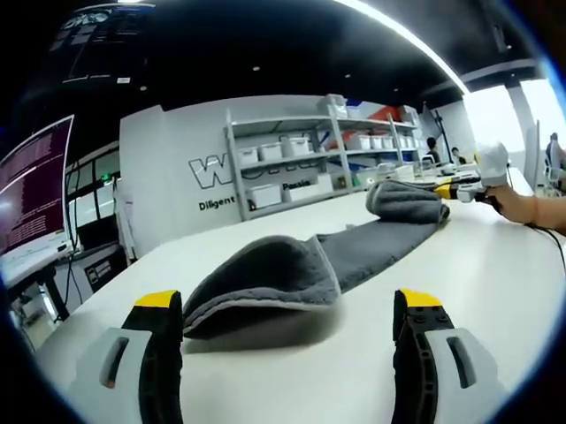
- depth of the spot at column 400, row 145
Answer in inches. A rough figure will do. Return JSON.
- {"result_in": 124}
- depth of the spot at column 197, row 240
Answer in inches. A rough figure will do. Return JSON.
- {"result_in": 29}
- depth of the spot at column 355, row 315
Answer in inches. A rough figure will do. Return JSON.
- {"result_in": 6}
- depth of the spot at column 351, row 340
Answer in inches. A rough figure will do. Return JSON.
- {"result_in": 5}
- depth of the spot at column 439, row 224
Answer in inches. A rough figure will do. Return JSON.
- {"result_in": 11}
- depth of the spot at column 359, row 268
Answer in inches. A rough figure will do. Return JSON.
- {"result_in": 8}
